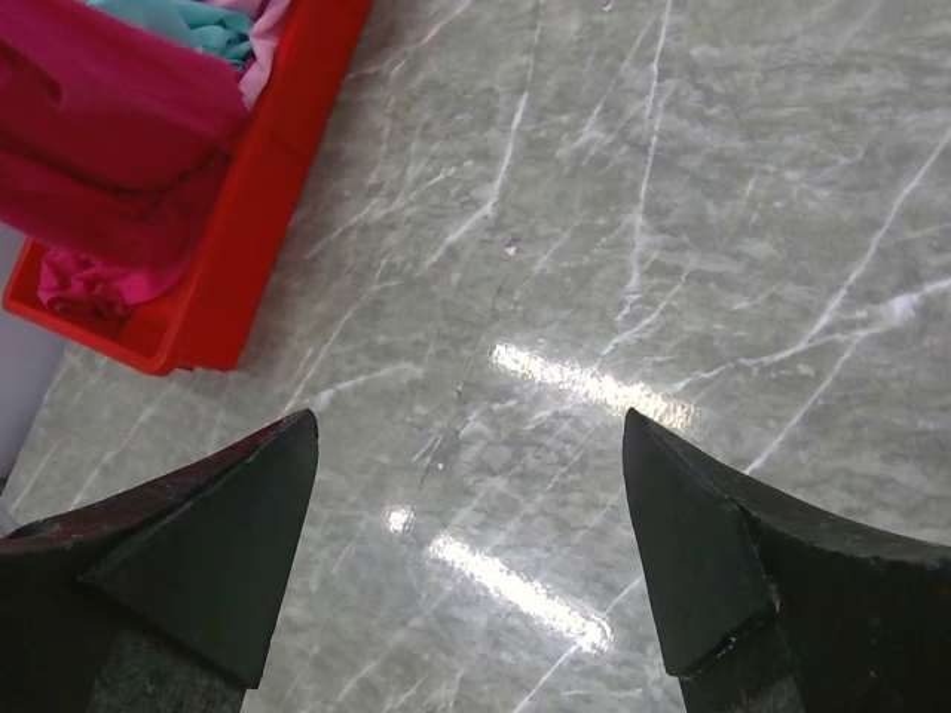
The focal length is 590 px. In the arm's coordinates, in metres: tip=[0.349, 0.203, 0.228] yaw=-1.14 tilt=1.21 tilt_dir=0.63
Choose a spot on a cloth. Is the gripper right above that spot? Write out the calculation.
Cloth: pixel (121, 119)
Where the gripper would land: (656, 482)
Gap right in the image ~ -0.311 m
Gap up in the image ~ 0.244 m
Image right, in the arm's axes = (cos(yaw), sin(yaw)) = (cos(-1.14), sin(-1.14)) = (0.418, -0.909)
Image up, in the arm's axes = (-sin(yaw), cos(yaw)) = (0.909, 0.418)
Move = gap right * image right + gap up * image up = -0.311 * (0.418, -0.909) + 0.244 * (0.909, 0.418) = (0.092, 0.385) m
New position = tip + move = (0.349, 0.203) + (0.092, 0.385) = (0.441, 0.588) m
Distance to move = sqrt(0.092**2 + 0.385**2) = 0.396 m
Lined up (within 0.02 m)? 0.396 >= 0.02, so no
